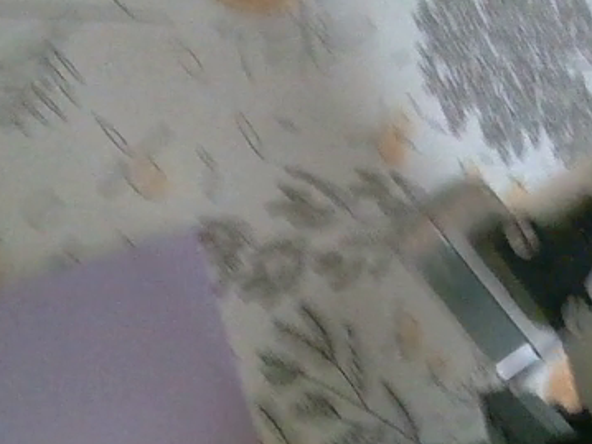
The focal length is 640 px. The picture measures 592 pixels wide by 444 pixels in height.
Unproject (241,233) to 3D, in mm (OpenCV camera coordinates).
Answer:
(-14, 3, 169)

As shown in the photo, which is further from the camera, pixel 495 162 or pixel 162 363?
pixel 495 162

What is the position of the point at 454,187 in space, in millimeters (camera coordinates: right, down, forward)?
(32, -7, 132)

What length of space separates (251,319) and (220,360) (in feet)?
0.047

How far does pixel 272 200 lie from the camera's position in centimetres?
17.8

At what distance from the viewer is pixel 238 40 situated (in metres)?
0.179

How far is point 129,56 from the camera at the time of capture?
156 mm

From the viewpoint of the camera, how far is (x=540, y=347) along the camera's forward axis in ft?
0.410

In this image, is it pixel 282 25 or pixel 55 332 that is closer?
pixel 55 332

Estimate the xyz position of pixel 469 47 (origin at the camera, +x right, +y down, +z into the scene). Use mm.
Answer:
(67, -67, 254)

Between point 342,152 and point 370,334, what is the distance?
5.6cm

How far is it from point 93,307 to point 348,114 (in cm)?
10.2

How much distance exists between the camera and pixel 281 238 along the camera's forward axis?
0.584 feet

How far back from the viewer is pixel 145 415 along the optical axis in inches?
5.66

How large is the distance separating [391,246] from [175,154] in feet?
0.262

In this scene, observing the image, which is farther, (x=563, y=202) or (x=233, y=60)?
(x=233, y=60)

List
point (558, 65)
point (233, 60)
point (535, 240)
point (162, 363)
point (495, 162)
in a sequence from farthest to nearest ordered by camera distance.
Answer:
point (558, 65), point (495, 162), point (233, 60), point (162, 363), point (535, 240)

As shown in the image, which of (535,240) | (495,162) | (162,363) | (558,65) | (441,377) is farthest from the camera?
(558,65)

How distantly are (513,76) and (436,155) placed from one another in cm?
7.1

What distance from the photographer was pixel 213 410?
155 mm

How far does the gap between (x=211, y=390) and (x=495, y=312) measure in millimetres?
72

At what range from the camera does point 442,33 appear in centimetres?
24.3

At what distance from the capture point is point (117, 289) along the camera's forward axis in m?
0.145
